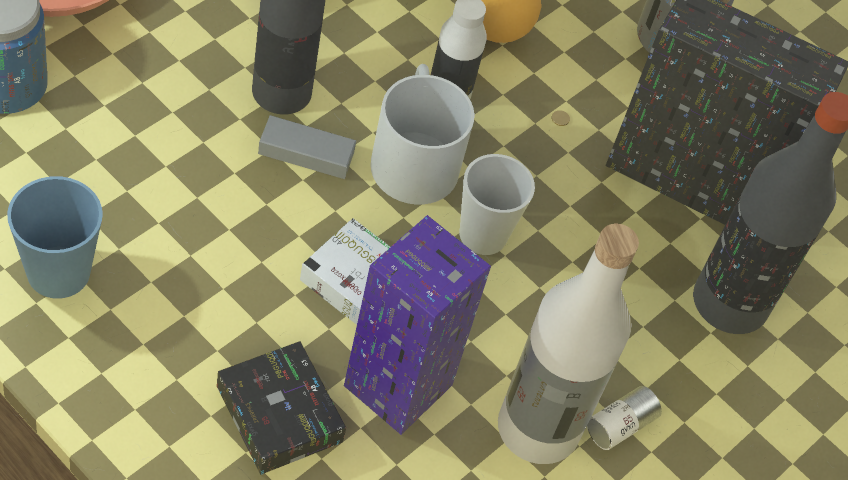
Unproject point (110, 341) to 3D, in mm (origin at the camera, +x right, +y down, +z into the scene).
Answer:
(-278, 90, 1509)

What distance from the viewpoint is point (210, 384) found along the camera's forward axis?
1.50m

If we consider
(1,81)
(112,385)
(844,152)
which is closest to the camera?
(112,385)

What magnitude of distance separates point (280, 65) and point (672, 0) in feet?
1.34

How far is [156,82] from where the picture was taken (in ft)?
5.50

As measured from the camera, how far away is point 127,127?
1.64 meters

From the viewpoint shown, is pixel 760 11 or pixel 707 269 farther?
pixel 760 11

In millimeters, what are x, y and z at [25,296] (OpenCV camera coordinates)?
(-357, 51, 1522)

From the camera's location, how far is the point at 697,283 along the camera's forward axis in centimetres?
161.9

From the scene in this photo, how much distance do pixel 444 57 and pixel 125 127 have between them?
31.6 centimetres

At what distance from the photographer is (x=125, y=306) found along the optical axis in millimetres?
1531

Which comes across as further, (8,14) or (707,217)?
(707,217)

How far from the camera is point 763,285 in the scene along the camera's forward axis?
1.54 meters

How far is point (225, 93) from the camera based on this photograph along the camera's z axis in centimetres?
168.2

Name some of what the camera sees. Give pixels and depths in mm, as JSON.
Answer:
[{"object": "cup", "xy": [56, 227], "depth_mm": 1532}, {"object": "battery", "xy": [624, 417], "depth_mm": 1505}]

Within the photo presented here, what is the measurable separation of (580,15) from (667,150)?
23.8 centimetres

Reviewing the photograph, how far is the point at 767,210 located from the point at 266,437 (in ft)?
1.54

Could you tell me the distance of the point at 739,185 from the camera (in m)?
1.63
